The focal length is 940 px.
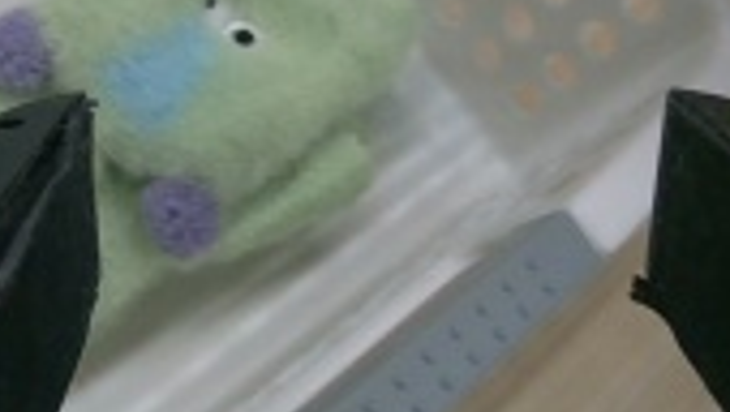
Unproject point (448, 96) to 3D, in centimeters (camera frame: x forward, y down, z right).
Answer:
(25.5, -3.0, 2.3)

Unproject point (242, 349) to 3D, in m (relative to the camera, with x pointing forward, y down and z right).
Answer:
(0.214, 0.032, -0.028)

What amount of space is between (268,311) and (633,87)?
96 millimetres

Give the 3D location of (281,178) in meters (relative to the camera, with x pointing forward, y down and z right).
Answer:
(0.197, -0.006, -0.018)

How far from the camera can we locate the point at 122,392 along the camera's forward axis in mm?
203

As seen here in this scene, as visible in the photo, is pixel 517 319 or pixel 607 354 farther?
pixel 607 354

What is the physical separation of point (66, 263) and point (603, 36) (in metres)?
0.153

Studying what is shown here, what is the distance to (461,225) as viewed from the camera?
0.243 meters

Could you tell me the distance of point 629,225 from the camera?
16.0cm

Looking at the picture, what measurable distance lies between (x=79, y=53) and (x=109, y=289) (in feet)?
0.151

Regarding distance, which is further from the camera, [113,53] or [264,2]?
[264,2]

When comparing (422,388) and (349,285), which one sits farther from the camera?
(349,285)

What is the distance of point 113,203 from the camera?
0.592ft

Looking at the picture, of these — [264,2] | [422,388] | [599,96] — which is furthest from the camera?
[599,96]

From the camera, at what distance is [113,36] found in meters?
0.173

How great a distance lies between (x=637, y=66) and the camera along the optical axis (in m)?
0.205

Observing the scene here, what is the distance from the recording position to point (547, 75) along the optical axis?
0.226 metres

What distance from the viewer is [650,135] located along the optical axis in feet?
0.555

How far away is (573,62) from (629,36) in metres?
0.018

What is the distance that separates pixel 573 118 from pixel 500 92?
2.3 centimetres

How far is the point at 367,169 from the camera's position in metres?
0.209

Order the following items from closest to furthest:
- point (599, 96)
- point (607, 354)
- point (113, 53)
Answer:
point (113, 53) < point (599, 96) < point (607, 354)

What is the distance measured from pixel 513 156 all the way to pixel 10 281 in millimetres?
191
